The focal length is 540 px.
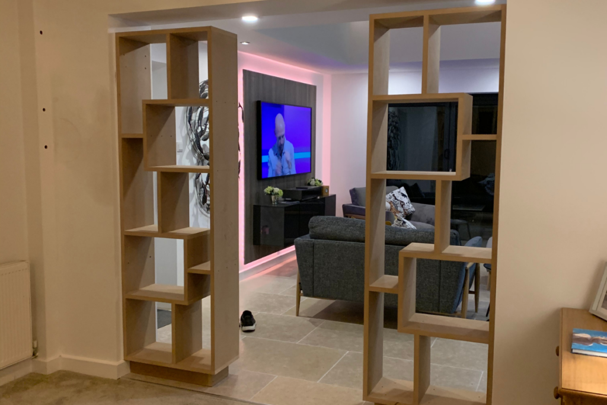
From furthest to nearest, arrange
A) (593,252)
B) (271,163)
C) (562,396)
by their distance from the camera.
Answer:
(271,163) > (593,252) > (562,396)

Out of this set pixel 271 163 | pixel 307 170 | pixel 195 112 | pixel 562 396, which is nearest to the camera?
pixel 562 396

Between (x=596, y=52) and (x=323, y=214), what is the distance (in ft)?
16.3

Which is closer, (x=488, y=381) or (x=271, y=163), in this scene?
(x=488, y=381)

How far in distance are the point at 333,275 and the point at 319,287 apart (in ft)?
0.52

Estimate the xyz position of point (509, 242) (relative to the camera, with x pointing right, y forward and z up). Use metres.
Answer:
(0.90, 2.39, -0.17)

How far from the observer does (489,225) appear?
7359 mm

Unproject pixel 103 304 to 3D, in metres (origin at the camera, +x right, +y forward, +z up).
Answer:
(-1.19, 3.23, -0.61)

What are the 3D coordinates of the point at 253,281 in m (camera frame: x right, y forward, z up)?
(-0.53, 5.73, -0.83)

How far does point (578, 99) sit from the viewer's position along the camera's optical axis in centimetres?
224

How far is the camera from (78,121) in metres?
3.17

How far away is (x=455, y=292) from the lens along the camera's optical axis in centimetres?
392

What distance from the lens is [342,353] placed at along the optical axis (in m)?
3.74

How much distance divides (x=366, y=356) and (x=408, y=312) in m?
0.31

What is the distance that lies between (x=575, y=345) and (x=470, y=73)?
251 inches

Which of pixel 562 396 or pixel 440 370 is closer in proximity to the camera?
pixel 562 396

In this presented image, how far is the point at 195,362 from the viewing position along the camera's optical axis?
3164 millimetres

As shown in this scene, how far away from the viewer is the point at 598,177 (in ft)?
7.37

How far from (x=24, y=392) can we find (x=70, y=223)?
976 mm

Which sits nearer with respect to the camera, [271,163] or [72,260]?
[72,260]

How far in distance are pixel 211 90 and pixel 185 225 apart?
0.87 metres

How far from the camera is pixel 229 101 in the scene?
3086 mm

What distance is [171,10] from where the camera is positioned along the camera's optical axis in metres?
2.94
